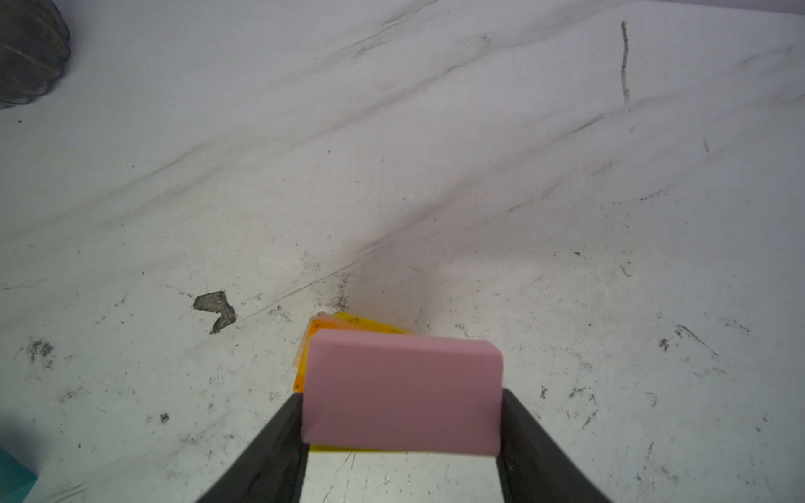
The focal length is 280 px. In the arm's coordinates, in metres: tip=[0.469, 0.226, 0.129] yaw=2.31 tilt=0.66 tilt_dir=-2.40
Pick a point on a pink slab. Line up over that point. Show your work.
Pink slab: at (395, 392)
Spot straight below the gripper: (394, 405)
Gap right in the image ≈ 0.001 m
Gap up in the image ≈ 0.007 m
Image right, in the arm's axes = (cos(yaw), sin(yaw)) = (cos(2.31), sin(2.31)) = (-0.674, 0.739)
Image up, in the arm's axes = (-sin(yaw), cos(yaw)) = (-0.739, -0.674)
Move = gap right × image right + gap up × image up = 0.001 × (-0.674, 0.739) + 0.007 × (-0.739, -0.674) = (-0.006, -0.004) m
Goal = tip + move = (0.469, 0.226) + (-0.006, -0.004) = (0.463, 0.222) m
Length of the move = √((-0.006)² + (-0.004)²) = 0.007 m
Lined up before moving (within 0.02 m)? 0.007 < 0.02, so yes
